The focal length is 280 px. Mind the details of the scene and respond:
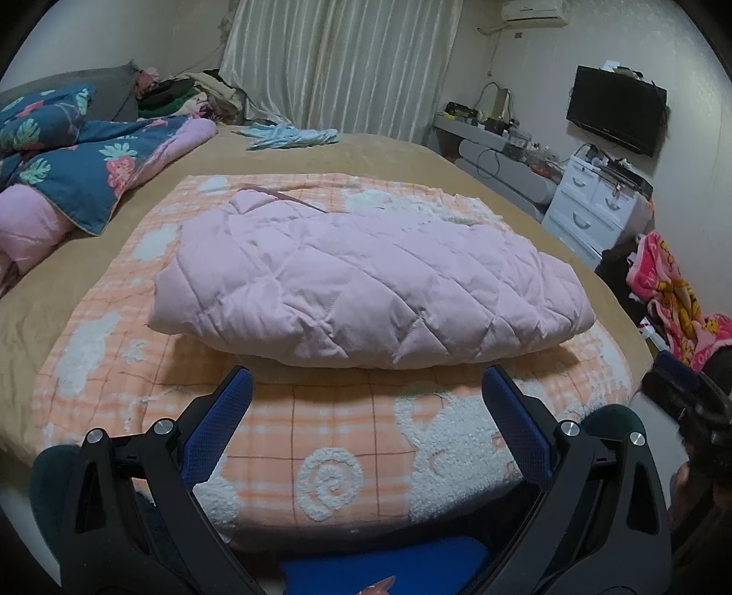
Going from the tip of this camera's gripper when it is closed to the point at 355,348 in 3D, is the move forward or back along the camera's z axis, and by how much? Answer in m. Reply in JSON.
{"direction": "forward", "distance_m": 0.119}

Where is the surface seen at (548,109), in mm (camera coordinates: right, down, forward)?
(1519, -1517, 1608)

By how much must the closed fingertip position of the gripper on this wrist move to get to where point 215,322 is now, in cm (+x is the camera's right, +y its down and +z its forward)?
(-12.7, -0.8, 8.4)

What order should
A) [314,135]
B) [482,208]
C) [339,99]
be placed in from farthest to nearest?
[339,99] → [314,135] → [482,208]

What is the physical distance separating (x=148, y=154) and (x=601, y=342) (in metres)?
1.291

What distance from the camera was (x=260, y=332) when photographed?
0.222 meters

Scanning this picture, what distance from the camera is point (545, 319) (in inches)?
12.28

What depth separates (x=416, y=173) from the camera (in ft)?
3.455

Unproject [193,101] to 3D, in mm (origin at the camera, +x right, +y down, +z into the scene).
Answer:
(-1229, -1352, 1381)

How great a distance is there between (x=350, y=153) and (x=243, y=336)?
1.139 m

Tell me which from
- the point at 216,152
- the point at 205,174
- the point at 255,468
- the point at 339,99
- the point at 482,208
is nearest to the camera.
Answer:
the point at 255,468

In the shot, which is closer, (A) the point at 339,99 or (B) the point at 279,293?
(B) the point at 279,293

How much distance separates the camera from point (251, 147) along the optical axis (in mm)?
1014

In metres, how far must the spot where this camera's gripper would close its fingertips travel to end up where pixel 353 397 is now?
0.167

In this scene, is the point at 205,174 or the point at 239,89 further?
the point at 239,89

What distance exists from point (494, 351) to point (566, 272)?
0.683 feet

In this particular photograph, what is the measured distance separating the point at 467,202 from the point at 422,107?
2.362m

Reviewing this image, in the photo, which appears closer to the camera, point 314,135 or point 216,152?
point 216,152

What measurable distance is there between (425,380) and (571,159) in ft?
5.777

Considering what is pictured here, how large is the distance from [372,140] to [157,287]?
1638 mm

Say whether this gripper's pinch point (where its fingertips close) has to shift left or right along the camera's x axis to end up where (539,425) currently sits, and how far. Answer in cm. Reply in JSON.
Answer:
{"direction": "right", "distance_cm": 5.4}

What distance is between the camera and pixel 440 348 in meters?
0.273

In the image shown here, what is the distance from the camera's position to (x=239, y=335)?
0.219 metres

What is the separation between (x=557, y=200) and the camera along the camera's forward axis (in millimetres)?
1397

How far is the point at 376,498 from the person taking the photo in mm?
220

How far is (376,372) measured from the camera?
0.305m

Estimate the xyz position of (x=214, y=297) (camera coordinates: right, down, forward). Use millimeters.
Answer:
(-129, 5, 216)
